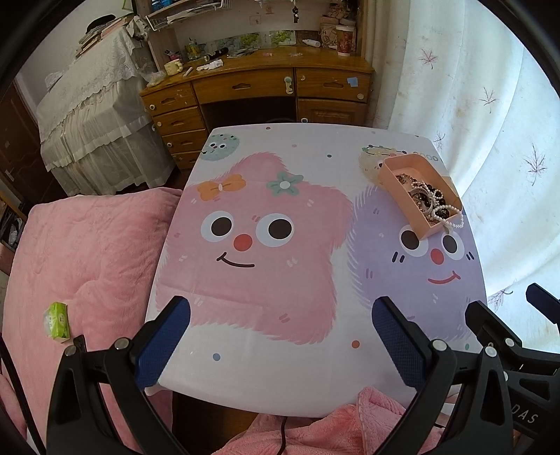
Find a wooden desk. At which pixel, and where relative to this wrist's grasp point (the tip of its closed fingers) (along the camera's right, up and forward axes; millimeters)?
(259, 83), offset (-85, 726, 654)

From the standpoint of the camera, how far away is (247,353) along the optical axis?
29.0 centimetres

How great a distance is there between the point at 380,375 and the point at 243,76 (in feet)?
3.609

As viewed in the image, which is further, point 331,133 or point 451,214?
point 331,133

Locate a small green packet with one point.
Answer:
[56,320]

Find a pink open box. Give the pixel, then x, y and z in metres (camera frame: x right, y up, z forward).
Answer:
(406, 195), at (0.239, 0.079, 0.348)

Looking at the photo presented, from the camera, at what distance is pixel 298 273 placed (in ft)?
1.128

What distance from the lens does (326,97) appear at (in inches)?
31.91

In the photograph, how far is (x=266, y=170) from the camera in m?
0.459

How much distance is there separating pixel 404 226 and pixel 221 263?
0.347m

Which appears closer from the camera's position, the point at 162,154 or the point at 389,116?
the point at 389,116

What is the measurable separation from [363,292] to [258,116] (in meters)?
1.076

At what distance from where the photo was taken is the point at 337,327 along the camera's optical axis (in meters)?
0.297

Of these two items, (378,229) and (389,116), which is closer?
(378,229)

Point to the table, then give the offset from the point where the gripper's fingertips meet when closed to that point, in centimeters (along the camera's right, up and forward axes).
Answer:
(265, 371), offset (-2.0, -16.4, 14.5)

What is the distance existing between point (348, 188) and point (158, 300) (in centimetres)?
42.8

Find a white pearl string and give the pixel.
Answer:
(450, 219)

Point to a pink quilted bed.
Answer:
(79, 252)

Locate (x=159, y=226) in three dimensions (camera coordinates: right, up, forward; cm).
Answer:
(-38.6, 3.5, 61.8)

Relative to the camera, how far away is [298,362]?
27.8 centimetres

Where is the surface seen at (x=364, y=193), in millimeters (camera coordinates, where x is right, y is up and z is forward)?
(174, 91, 408)

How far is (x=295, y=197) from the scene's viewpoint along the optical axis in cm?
41.5

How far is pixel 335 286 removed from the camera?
0.327m
